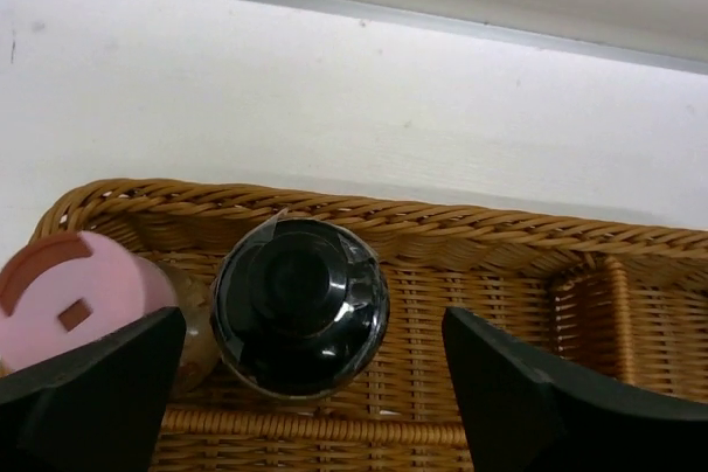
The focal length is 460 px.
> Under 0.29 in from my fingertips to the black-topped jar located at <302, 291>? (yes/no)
no
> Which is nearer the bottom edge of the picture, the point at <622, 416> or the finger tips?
the point at <622, 416>
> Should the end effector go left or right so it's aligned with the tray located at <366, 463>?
right
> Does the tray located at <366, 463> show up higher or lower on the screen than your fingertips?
lower
